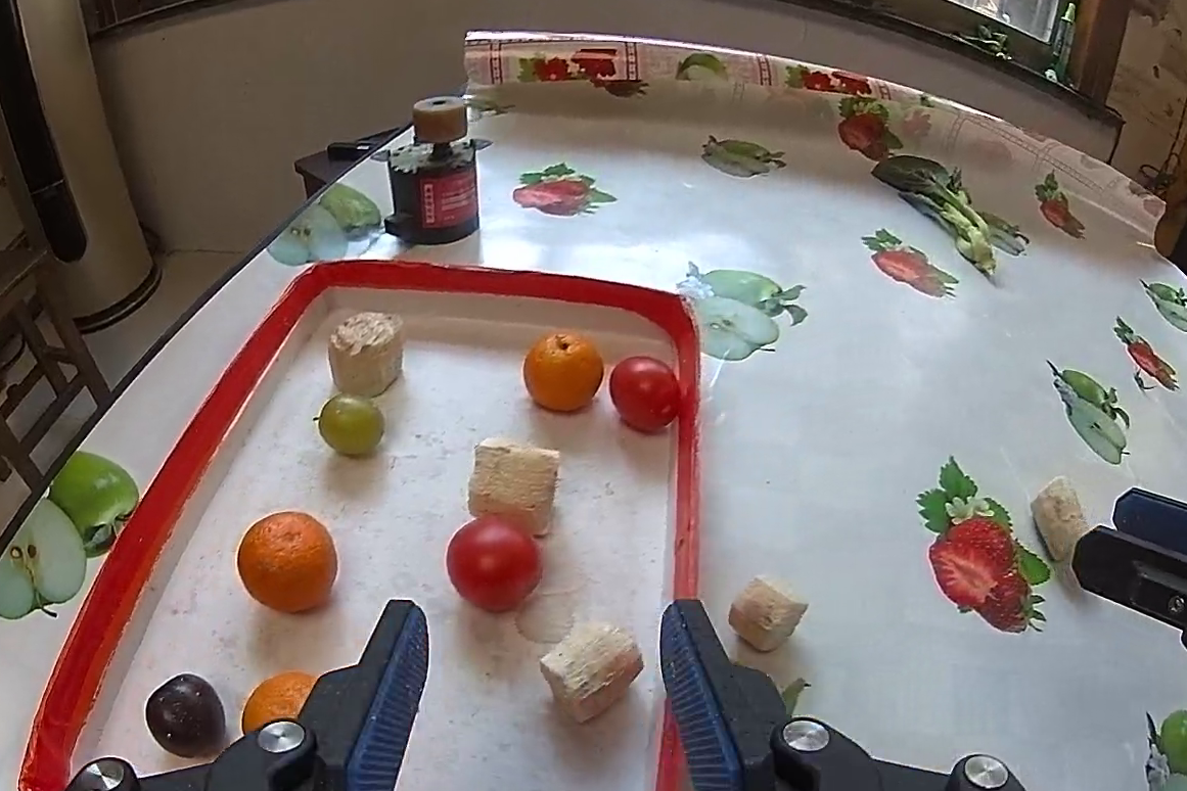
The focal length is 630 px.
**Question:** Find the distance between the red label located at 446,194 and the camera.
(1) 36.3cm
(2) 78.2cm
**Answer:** (1)

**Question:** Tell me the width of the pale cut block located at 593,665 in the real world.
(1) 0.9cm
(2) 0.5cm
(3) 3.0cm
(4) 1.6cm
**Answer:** (3)

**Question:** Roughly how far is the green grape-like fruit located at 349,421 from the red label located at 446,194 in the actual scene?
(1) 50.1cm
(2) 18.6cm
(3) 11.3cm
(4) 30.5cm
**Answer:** (2)

